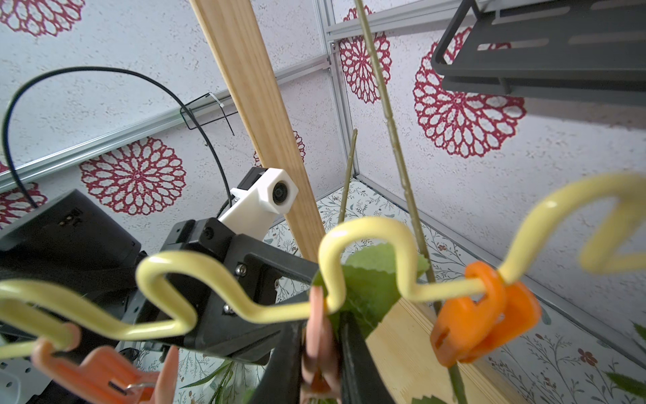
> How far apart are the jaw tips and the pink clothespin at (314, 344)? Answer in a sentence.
The pink clothespin at (314, 344) lies roughly 0.018 m from the fingertips.
